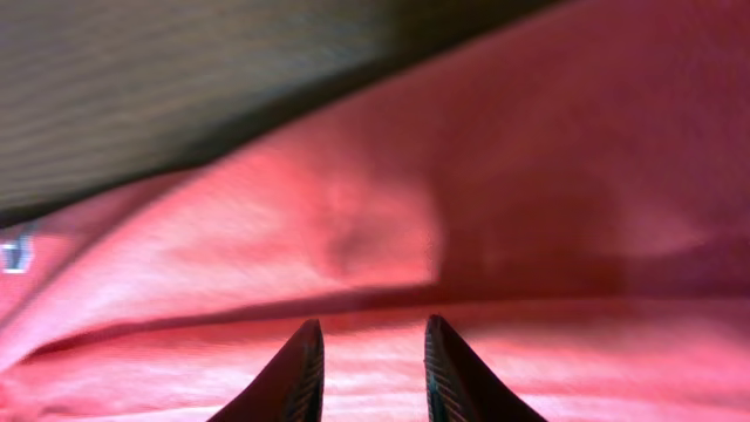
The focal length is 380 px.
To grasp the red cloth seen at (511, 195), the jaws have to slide right.
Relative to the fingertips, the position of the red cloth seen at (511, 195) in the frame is higher.
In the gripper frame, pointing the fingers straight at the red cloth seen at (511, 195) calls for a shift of 0.038m to the right and 0.031m up.
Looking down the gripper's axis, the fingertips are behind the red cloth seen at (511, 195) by 0.025m.
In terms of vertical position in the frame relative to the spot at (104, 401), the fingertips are further up.
